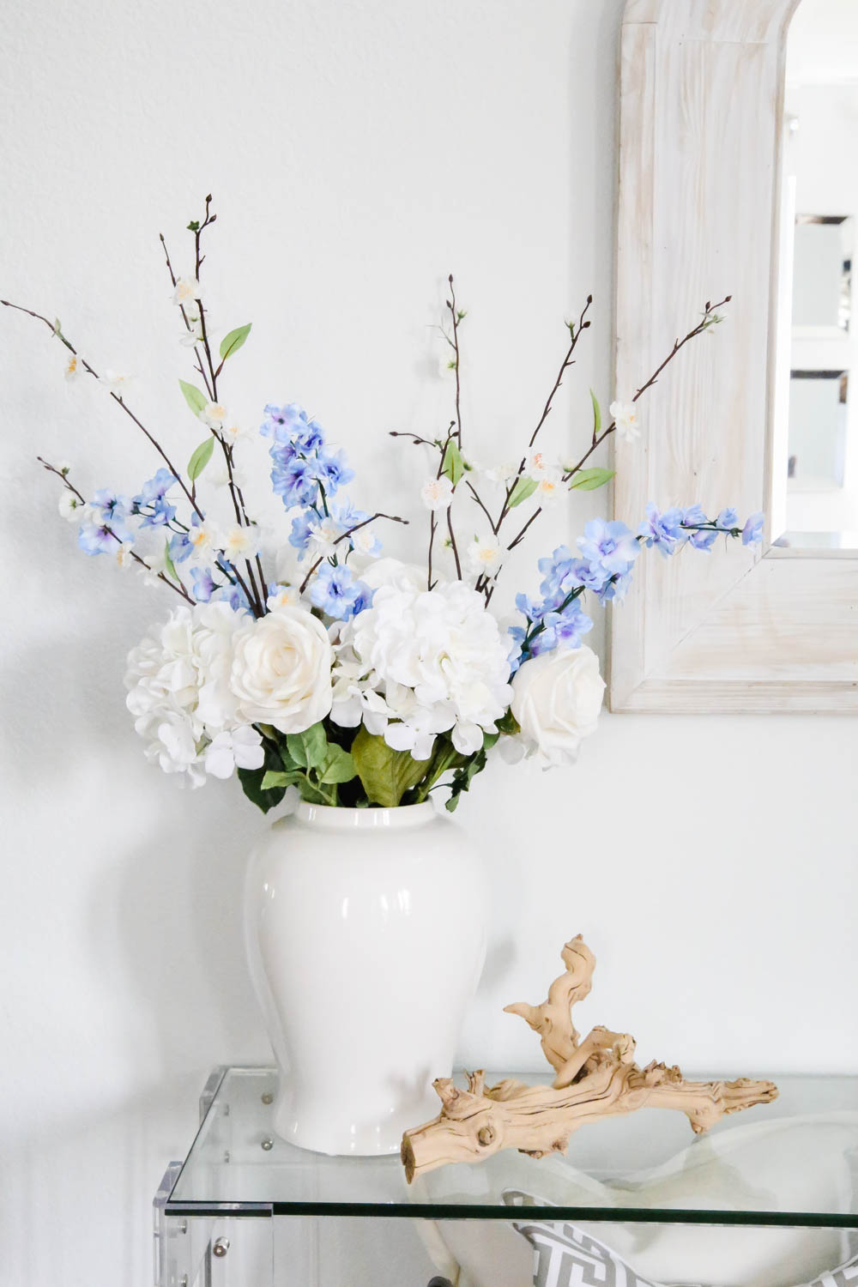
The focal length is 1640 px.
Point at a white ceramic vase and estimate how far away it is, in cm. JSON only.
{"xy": [363, 965], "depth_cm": 146.0}
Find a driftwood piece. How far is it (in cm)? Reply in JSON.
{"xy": [571, 1089], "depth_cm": 148.8}
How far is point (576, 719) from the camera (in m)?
1.45
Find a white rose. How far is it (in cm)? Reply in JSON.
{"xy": [283, 669], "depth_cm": 139.4}
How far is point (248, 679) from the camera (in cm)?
138.9
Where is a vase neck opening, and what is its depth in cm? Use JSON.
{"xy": [365, 816], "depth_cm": 150.2}
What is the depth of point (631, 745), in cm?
171.0
